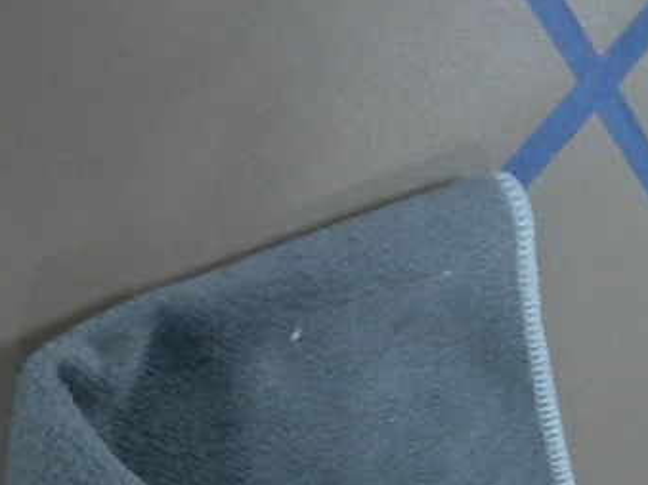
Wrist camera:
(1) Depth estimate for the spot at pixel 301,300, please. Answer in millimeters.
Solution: About 215 millimeters
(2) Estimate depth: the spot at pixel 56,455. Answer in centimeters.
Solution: About 17.1 centimeters
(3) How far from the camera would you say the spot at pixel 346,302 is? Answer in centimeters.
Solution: About 22.0 centimeters
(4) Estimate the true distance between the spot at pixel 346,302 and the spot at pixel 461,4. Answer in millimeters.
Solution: About 83 millimeters
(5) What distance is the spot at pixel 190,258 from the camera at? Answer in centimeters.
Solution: About 20.6 centimeters
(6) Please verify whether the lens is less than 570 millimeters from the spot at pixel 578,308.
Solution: Yes
